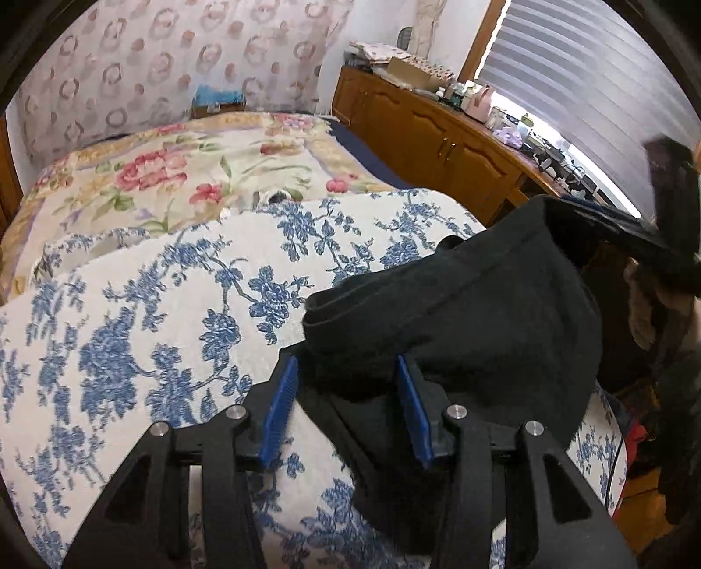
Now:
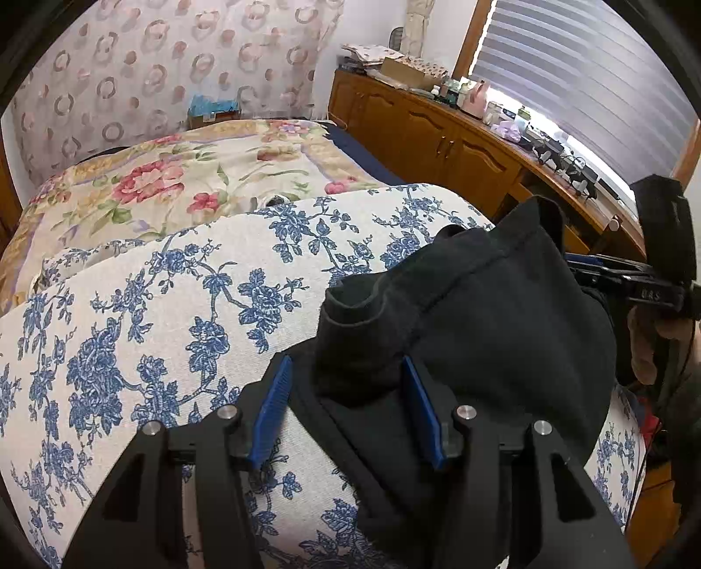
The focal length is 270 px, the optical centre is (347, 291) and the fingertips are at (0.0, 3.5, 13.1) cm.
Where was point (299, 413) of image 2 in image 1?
[303, 403]
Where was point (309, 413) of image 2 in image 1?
[313, 403]
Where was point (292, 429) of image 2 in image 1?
[299, 414]
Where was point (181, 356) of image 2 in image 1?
[195, 345]
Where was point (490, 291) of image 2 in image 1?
[485, 298]
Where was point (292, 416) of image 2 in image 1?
[298, 405]
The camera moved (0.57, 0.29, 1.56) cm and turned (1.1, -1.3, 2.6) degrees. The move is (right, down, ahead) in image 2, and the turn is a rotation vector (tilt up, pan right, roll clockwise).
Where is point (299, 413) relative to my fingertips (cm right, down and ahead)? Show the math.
Match in image 1: (303, 403)
Lens distortion: too large to triangulate
Depth by eye ~ 11.6 cm
Right of the camera ~ -2.3 cm
Down from the camera ~ 5.7 cm
Offset = (right, down, depth) - fingertips = (-2.3, 5.7, 11.6) - (0.0, 3.5, 13.1) = (-2.3, 2.2, -1.5) cm
Between the fingers? no
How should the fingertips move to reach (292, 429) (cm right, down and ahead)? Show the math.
Match in image 1: (299, 414)
Lens distortion: too large to triangulate
Depth by eye ~ 11.2 cm
Right of the camera ~ -2.6 cm
Down from the camera ~ 6.4 cm
Offset = (right, down, depth) - fingertips = (-2.6, 6.4, 11.2) - (0.0, 3.5, 13.1) = (-2.6, 2.9, -1.9) cm
Between the fingers? no
